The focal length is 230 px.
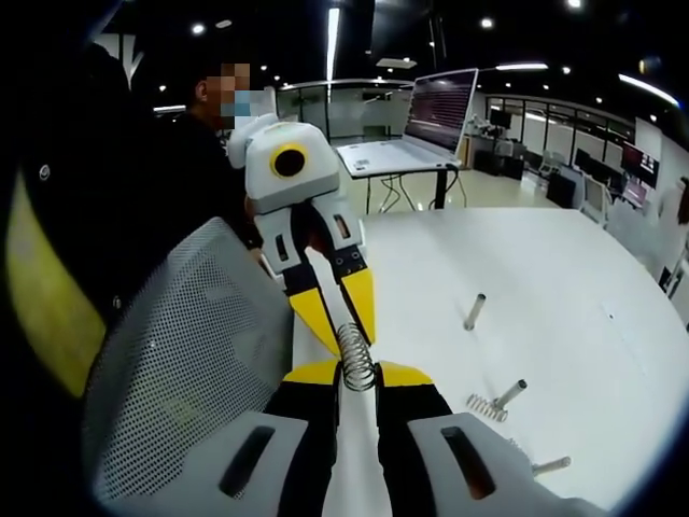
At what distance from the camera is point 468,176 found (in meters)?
3.733

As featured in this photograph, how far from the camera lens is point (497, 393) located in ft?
0.628

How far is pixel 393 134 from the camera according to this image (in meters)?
5.154

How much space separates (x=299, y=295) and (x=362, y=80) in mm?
6284

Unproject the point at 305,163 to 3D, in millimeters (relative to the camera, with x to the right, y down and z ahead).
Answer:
(-36, -74, 155)

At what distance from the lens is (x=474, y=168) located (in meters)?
4.133

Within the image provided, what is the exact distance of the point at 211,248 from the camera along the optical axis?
222 millimetres

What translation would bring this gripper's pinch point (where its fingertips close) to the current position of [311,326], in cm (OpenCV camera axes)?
(-3.0, -2.3, 0.9)

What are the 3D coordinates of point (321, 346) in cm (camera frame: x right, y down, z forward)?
(-4.1, 10.4, 27.1)

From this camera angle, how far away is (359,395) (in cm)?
21.5

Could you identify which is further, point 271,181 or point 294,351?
point 294,351

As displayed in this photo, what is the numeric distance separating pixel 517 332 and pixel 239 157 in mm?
388

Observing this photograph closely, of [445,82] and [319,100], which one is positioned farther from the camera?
[319,100]

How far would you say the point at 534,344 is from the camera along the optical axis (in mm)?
233

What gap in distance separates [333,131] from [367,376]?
20.138ft

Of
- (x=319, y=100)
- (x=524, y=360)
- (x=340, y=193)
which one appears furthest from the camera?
(x=319, y=100)

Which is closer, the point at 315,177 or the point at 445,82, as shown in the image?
the point at 315,177

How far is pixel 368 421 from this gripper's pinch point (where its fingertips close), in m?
0.118

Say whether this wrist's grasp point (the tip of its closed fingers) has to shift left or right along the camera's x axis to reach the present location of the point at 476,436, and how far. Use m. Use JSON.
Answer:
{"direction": "right", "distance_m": 0.030}

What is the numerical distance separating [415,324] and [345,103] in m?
6.088

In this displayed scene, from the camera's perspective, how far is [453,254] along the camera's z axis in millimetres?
415

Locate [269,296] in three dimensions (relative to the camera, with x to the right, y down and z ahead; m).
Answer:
(-0.115, 0.046, 0.294)

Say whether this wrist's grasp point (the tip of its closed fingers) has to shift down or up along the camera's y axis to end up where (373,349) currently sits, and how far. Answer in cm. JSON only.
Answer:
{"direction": "down", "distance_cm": 4.4}

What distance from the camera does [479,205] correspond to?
8.469ft

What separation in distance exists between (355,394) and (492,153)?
17.372 feet

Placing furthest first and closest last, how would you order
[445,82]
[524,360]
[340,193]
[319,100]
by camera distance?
[319,100], [445,82], [524,360], [340,193]

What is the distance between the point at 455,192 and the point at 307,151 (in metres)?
3.334
